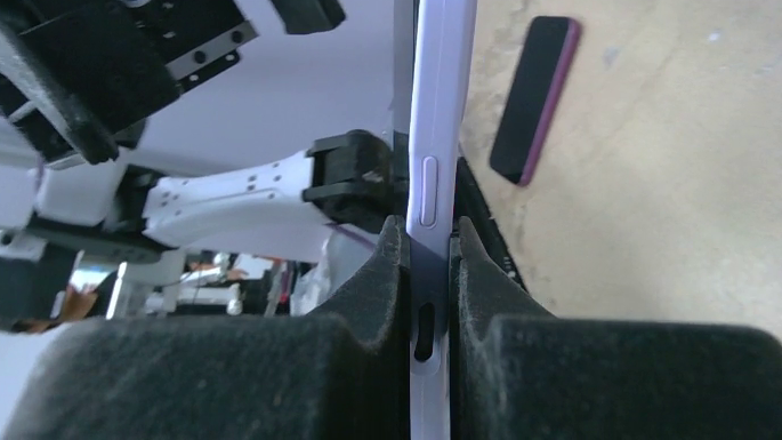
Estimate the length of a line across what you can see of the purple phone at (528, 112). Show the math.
True span ≈ 14.4 cm
Edges: (508, 179), (558, 17)
Apparent span = √((558 − 508)² + (179 − 17)²) = 170 px
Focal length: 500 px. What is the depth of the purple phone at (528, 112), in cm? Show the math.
Depth = focal length × true span ÷ apparent span = 500 × 14.4 ÷ 170 = 42.4 cm
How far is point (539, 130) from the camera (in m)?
0.41
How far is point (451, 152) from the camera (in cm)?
11.8
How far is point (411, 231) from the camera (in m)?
0.12
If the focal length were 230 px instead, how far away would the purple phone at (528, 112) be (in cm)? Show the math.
Depth = focal length × true span ÷ apparent span = 230 × 14.4 ÷ 170 = 19.5 cm
